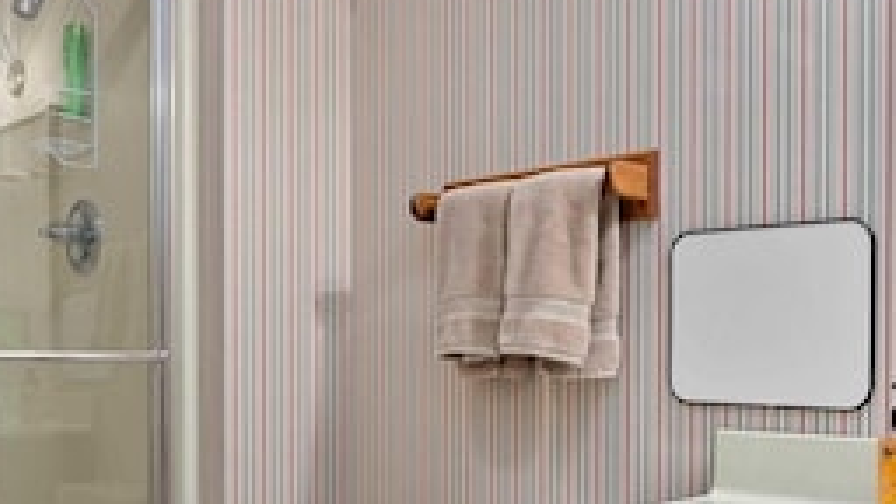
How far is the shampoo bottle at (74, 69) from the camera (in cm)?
218.4
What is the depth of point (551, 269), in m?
1.720
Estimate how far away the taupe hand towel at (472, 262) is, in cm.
185.6
